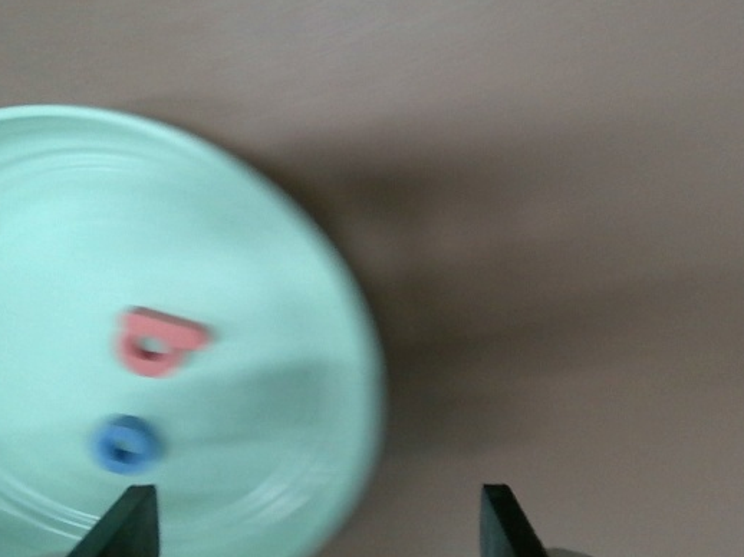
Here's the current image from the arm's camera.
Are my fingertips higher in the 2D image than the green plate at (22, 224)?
no
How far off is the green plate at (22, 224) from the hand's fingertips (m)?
0.14 metres
